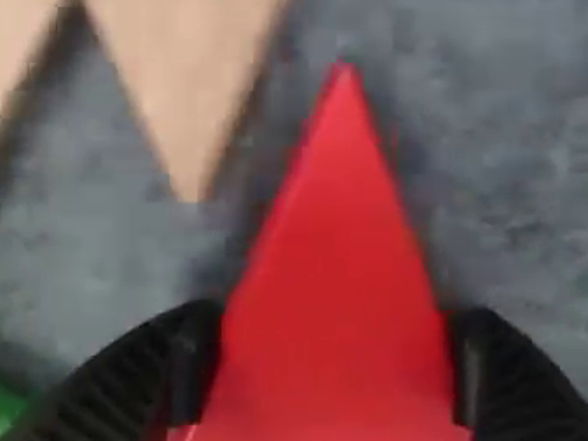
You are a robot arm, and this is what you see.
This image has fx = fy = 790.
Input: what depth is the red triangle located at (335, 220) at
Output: approx. 0.106 metres
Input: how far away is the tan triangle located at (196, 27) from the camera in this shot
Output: approx. 0.097 metres
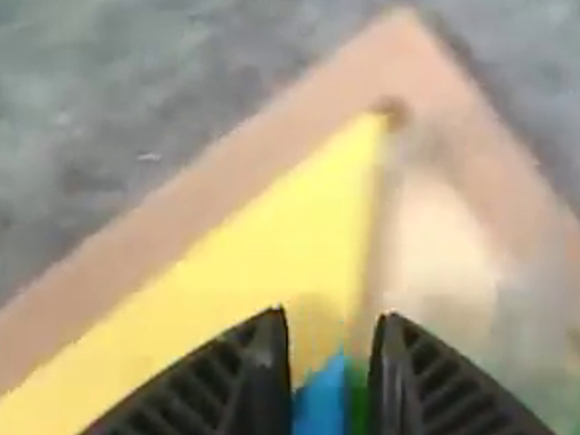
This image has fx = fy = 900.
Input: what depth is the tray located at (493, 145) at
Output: approx. 0.138 metres
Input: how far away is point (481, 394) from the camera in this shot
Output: approx. 0.108 metres
